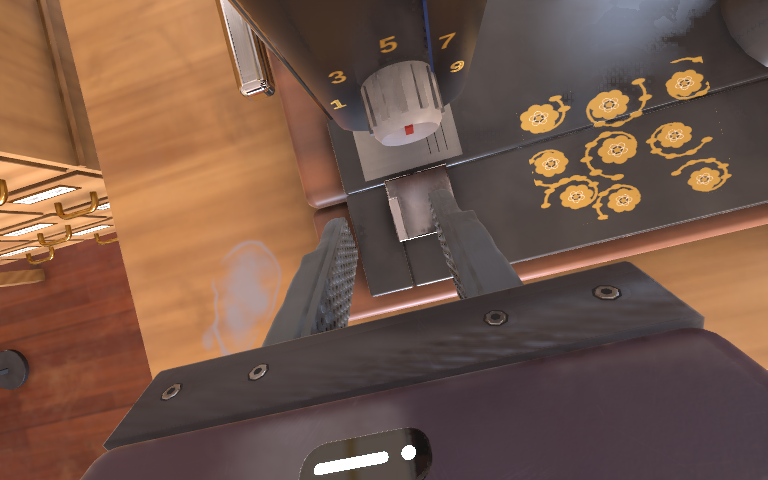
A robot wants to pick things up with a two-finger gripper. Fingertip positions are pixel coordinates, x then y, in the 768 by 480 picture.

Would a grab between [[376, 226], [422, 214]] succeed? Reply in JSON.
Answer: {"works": true}

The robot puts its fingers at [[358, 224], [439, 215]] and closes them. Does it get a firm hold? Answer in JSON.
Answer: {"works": true}

